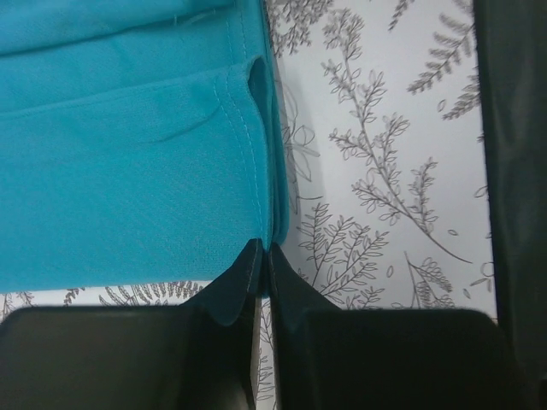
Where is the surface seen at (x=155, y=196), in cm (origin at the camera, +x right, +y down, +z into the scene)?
(-5.7, -0.6, 17.2)

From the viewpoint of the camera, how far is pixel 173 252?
17.4 centimetres

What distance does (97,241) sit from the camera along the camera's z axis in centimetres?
18.0

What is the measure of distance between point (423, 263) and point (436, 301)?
0.064 ft

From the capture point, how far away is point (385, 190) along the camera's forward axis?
0.157 m

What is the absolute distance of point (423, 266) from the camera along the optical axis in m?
0.158

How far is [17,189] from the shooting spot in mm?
184

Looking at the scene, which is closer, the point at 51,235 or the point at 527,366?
the point at 527,366

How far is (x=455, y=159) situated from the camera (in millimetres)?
150

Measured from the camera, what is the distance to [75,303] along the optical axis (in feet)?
0.629

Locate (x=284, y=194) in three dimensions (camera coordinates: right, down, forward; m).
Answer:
(0.008, -0.007, 0.161)

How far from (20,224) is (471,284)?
0.783 ft

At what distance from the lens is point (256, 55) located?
0.480ft

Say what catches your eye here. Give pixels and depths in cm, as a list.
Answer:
- teal cloth (128, 171): 17.3 cm

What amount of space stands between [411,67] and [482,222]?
0.077m

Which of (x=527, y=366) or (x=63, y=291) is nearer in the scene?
(x=527, y=366)

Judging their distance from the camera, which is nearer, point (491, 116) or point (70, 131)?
point (491, 116)

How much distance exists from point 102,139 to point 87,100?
2.1 centimetres
